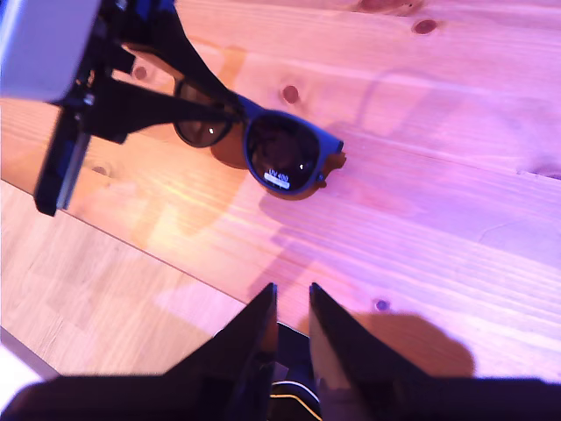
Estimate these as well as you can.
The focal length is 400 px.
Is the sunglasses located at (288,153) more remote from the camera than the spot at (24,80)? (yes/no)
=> Yes.
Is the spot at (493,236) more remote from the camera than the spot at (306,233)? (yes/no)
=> No.
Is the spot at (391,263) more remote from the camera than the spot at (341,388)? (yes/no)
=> Yes.
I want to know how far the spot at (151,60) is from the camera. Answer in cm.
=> 22.7
